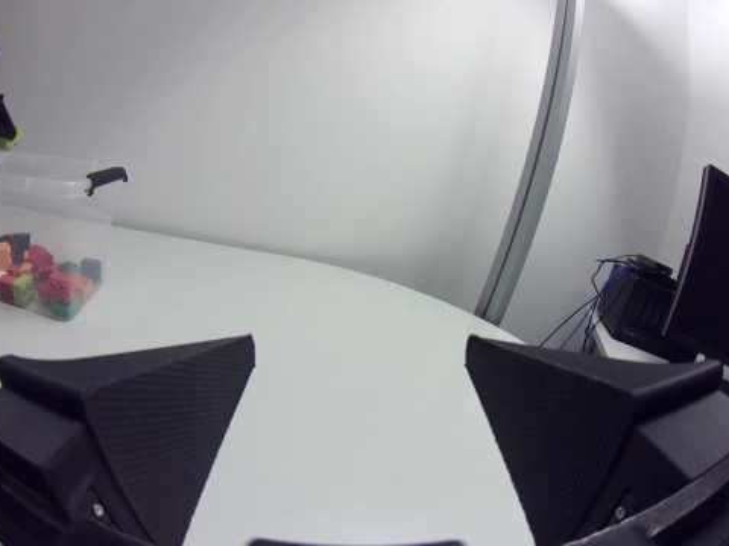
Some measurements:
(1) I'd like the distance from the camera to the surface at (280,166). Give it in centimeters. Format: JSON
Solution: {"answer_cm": 72.9}
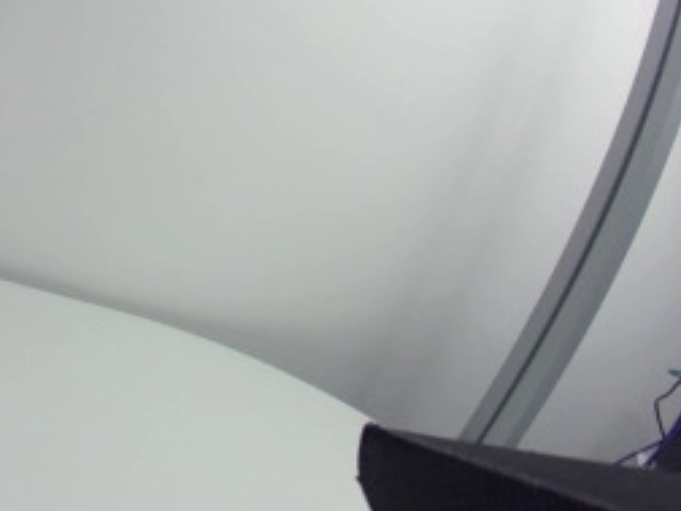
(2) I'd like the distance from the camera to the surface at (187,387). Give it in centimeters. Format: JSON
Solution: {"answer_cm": 62.8}
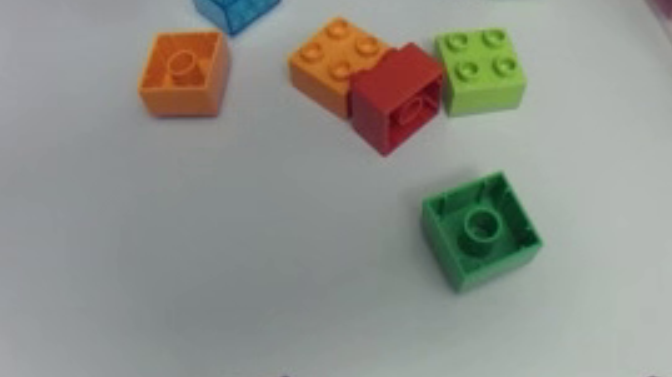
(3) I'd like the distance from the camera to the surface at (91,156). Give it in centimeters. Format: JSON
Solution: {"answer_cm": 24.2}
